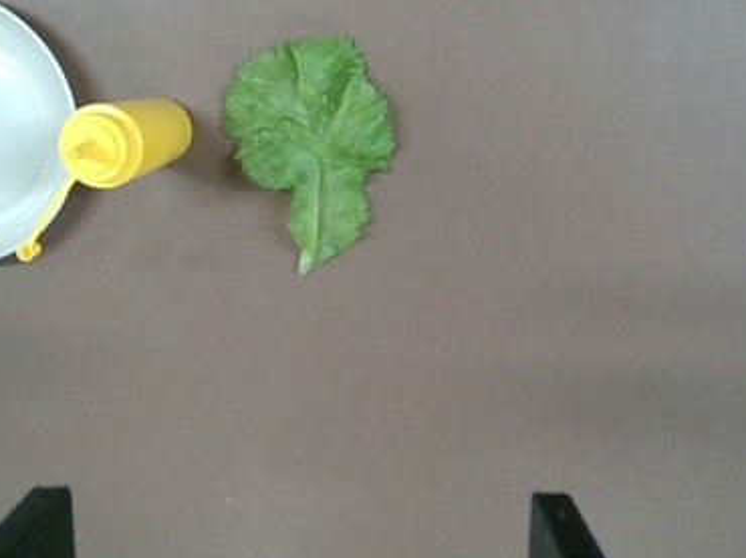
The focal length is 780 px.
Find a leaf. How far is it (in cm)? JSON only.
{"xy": [307, 121], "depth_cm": 55.3}
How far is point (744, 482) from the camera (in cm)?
61.3
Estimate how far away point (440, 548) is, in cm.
63.1
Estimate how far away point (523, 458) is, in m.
0.614
